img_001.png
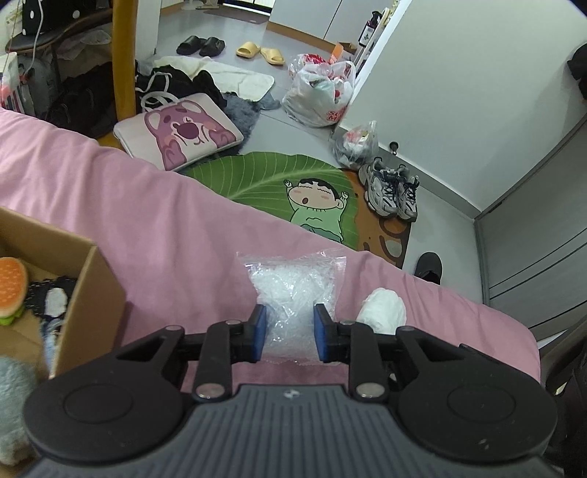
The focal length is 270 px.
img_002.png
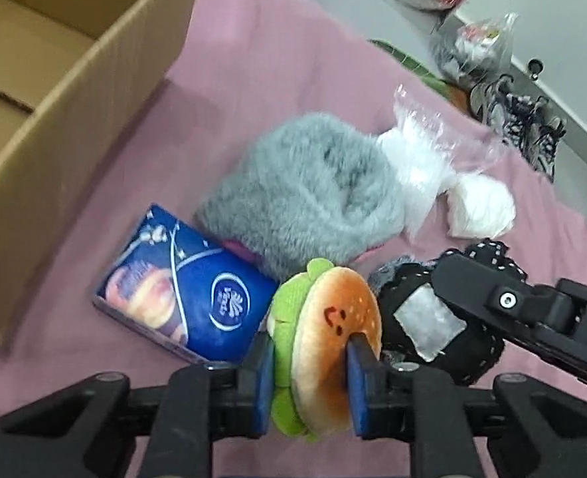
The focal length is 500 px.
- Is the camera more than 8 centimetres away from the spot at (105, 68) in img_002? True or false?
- True.
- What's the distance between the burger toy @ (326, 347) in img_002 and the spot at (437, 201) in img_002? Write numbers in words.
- Twenty centimetres.
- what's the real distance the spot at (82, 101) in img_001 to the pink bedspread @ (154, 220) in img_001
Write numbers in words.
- Eighty-nine centimetres.
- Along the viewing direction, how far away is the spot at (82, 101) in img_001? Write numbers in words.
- Sixty-five centimetres.
